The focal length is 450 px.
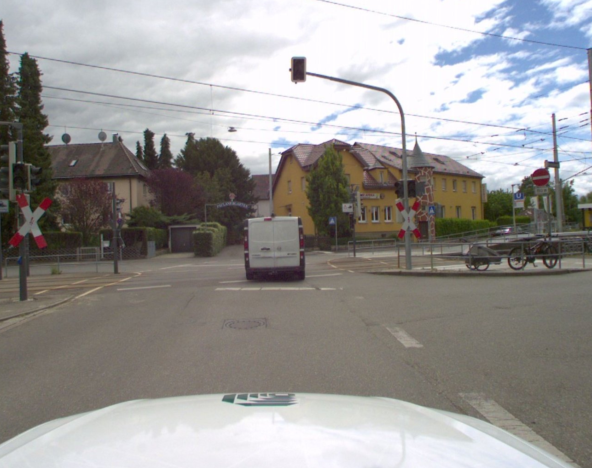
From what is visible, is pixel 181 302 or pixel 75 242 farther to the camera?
pixel 75 242

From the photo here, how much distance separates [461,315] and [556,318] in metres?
1.40

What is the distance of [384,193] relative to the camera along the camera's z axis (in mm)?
45882

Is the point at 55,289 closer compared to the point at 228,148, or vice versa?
the point at 55,289

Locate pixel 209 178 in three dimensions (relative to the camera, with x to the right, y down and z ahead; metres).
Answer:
(-9.32, -5.88, 46.53)

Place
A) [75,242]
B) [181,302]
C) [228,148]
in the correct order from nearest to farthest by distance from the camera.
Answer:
[181,302], [75,242], [228,148]

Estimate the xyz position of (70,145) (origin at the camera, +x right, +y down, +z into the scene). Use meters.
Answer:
(-24.65, -9.52, 46.18)

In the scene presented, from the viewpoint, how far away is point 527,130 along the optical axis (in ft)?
82.0

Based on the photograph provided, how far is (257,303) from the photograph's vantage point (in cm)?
915

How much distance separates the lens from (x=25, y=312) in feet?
28.3

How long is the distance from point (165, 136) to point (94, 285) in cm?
5861

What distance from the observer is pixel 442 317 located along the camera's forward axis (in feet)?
25.8

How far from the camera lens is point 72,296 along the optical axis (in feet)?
35.0

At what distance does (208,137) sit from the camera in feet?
181

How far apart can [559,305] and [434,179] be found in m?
42.3

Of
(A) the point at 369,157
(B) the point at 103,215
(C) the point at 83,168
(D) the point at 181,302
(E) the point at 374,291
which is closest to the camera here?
(D) the point at 181,302

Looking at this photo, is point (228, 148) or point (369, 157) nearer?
point (369, 157)

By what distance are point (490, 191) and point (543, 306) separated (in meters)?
65.2

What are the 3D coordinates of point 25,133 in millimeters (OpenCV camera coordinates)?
(-18177, -6640, 28088)

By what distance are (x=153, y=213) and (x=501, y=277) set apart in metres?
27.9

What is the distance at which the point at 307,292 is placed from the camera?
10953mm

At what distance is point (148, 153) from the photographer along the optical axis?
221ft

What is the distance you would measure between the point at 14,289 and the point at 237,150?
45.8m
